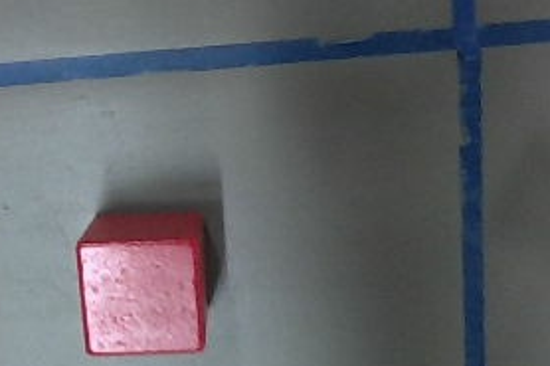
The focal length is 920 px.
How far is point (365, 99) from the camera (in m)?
0.398
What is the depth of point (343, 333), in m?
0.428
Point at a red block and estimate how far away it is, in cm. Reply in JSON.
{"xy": [141, 260], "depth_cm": 36.6}
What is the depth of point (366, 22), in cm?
38.9
